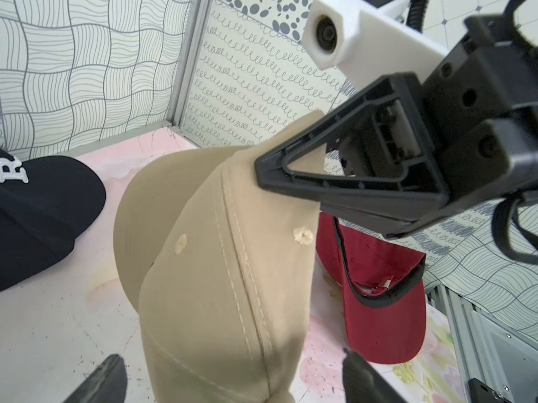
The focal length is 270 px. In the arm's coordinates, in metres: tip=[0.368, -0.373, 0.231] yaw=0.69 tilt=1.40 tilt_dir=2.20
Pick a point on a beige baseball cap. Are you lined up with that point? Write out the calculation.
Beige baseball cap: pixel (215, 241)
Spot straight below the gripper: (227, 378)
Offset right in the image ~ -0.012 m
Offset up in the image ~ 0.044 m
Image right, in the arm's axes = (cos(yaw), sin(yaw)) = (cos(0.69), sin(0.69)) = (0.771, 0.637)
Image up, in the arm's axes = (-sin(yaw), cos(yaw)) = (-0.637, 0.771)
Move = offset right * image right + offset up * image up = -0.012 * (0.771, 0.637) + 0.044 * (-0.637, 0.771) = (-0.037, 0.026) m
New position = tip + move = (0.368, -0.373) + (-0.037, 0.026) = (0.331, -0.347) m
Length of the move = sqrt((-0.037)**2 + 0.026**2) = 0.045 m
Lined up (within 0.02 m)? 0.045 >= 0.02, so no
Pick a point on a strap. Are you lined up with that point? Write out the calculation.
Strap: pixel (378, 300)
Spot straight below the gripper: (227, 378)
Offset right in the image ~ 0.302 m
Offset up in the image ~ 0.221 m
Image right, in the arm's axes = (cos(yaw), sin(yaw)) = (cos(0.69), sin(0.69)) = (0.771, 0.637)
Image up, in the arm's axes = (-sin(yaw), cos(yaw)) = (-0.637, 0.771)
Move = offset right * image right + offset up * image up = 0.302 * (0.771, 0.637) + 0.221 * (-0.637, 0.771) = (0.092, 0.363) m
New position = tip + move = (0.368, -0.373) + (0.092, 0.363) = (0.460, -0.010) m
Length of the move = sqrt(0.092**2 + 0.363**2) = 0.374 m
Lined up (within 0.02 m)? 0.374 >= 0.02, so no
